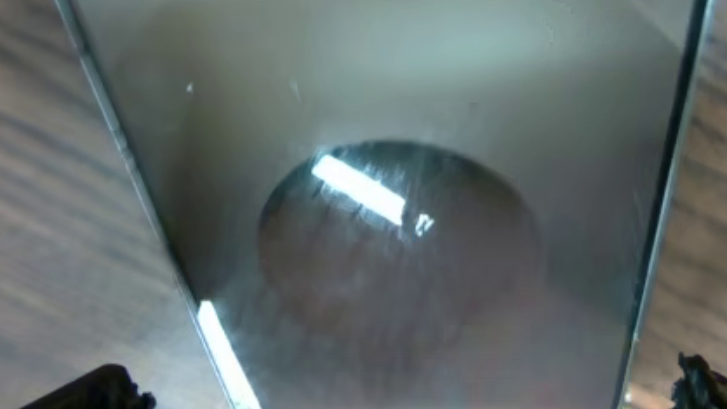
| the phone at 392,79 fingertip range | 2 inches. |
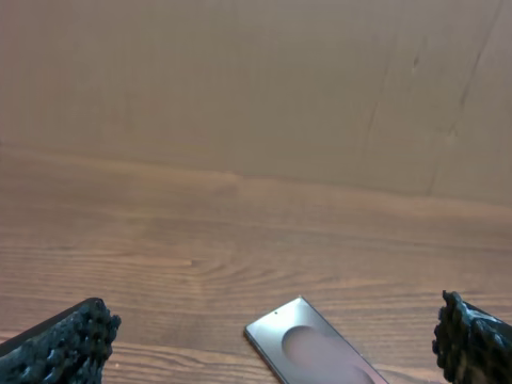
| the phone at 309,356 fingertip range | 10 inches. |
